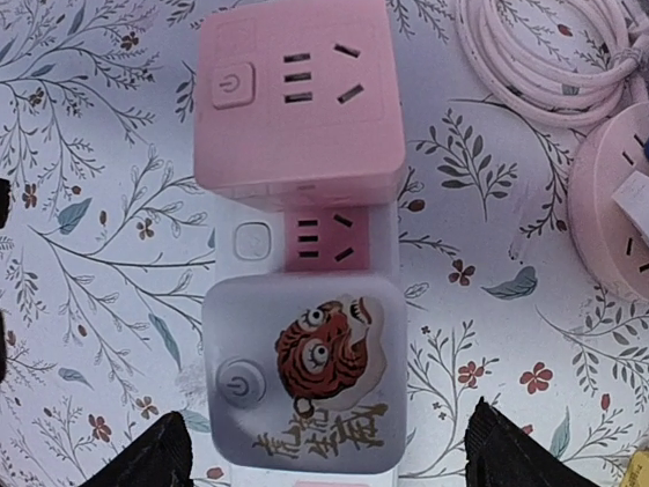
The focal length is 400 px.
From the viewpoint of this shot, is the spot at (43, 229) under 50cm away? Yes.
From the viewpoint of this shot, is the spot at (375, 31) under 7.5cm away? No.
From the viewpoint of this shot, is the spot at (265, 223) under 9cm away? No.
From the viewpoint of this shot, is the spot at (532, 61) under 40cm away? Yes.
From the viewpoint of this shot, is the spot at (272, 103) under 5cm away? No.
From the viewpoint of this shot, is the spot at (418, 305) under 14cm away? No.
